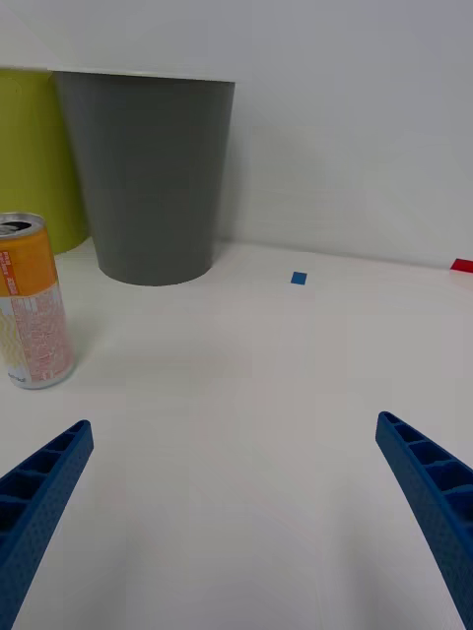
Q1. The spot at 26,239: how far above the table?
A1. 12.6cm

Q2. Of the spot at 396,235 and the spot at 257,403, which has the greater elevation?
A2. the spot at 396,235

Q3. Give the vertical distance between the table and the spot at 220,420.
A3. 0.0cm

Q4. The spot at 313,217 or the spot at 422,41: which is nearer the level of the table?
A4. the spot at 313,217

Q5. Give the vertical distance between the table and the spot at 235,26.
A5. 28.3cm

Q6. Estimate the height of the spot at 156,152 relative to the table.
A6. 15.7cm

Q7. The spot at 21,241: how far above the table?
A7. 12.6cm

